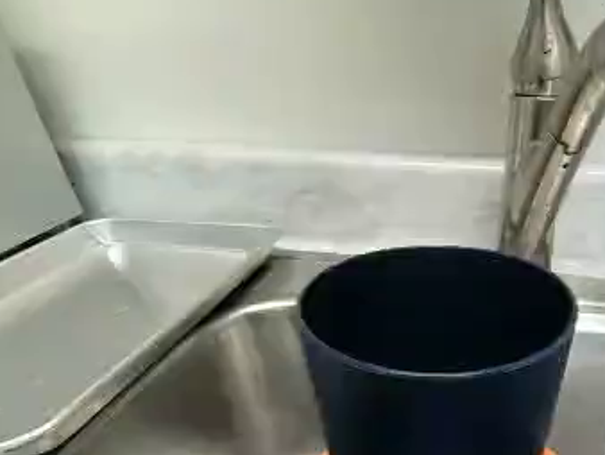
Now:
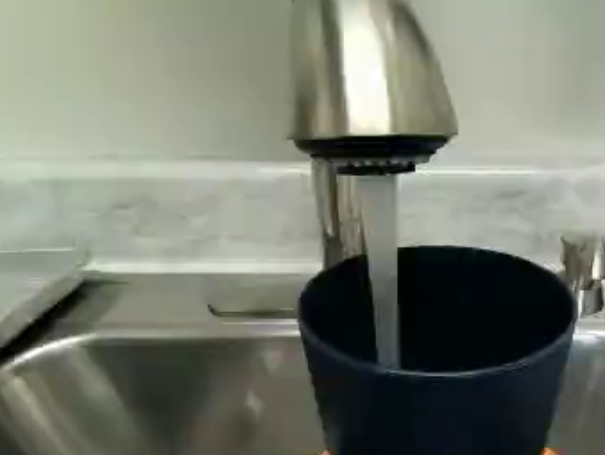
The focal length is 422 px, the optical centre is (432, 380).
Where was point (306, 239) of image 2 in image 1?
[465, 231]
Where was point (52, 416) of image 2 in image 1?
[249, 370]
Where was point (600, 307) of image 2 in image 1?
out of view
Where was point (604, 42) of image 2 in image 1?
out of view
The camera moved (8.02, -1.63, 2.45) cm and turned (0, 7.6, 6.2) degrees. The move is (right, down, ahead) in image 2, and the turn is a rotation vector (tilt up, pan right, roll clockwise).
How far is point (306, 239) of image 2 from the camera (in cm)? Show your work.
Same point in image 1: (465, 231)
Lens distortion: small
Corrected for the turn = (465, 231) rotated by (0, -7.6, -6.2) degrees = (393, 231)
Parallax in x = 393 − 306 = 87 px
Pixels from centre = 393 − 432 = -39 px
Depth = (focal length × move right − pixels from centre × move ahead) / parallax = (422 × 8.02 − (-39) × 2.45) / 87 = (3384.44 − (-95.55)) / 87 = 3479.99 / 87 = 40.0 cm
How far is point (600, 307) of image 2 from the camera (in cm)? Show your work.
Same point in image 1: out of view, so can't triangulate
Estimated depth ≈ 34.8 cm
